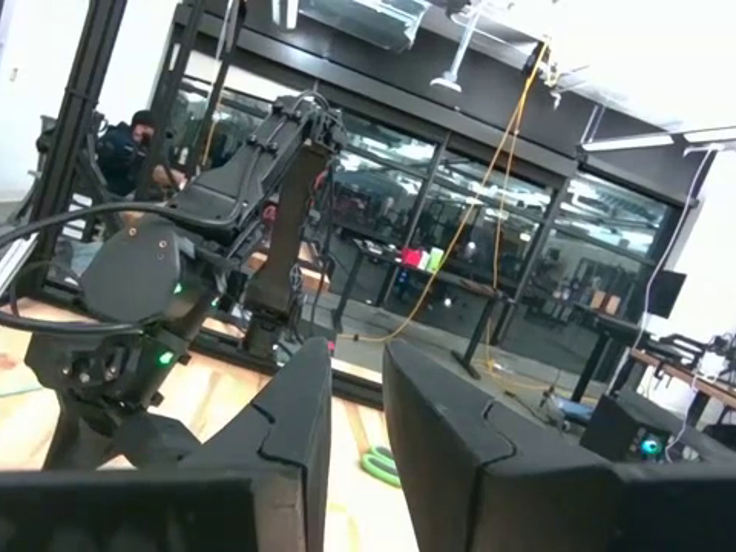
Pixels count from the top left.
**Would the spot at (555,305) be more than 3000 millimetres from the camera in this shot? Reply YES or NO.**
YES

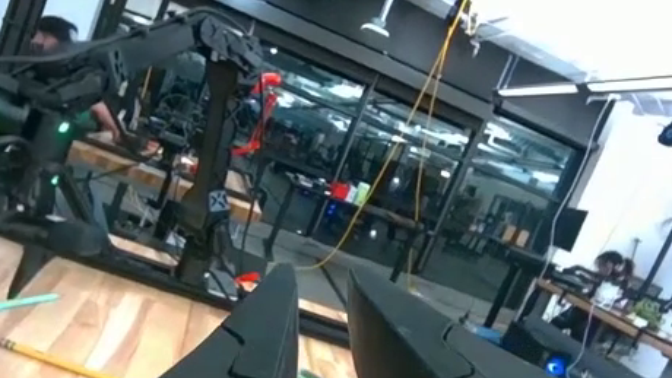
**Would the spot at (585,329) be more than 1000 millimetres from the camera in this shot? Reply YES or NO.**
YES

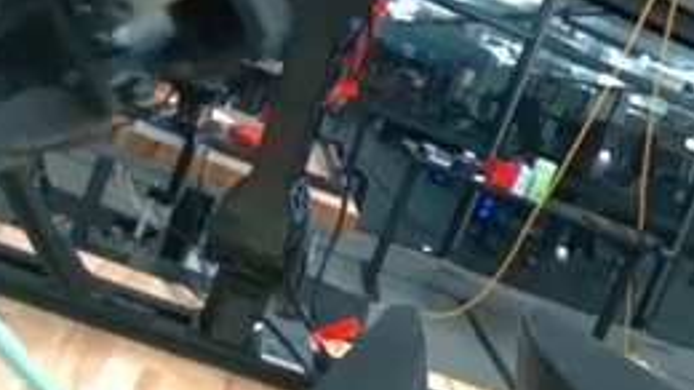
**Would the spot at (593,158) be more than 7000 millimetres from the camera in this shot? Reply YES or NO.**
NO

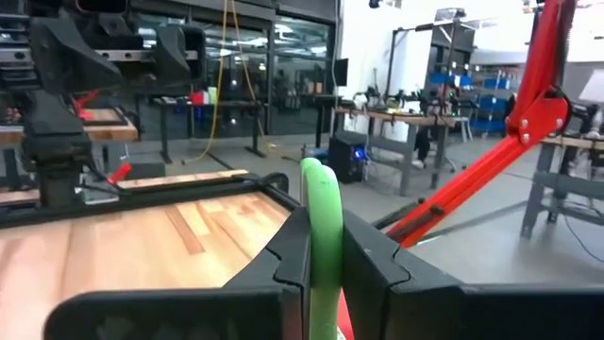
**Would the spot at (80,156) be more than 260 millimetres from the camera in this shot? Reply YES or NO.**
YES

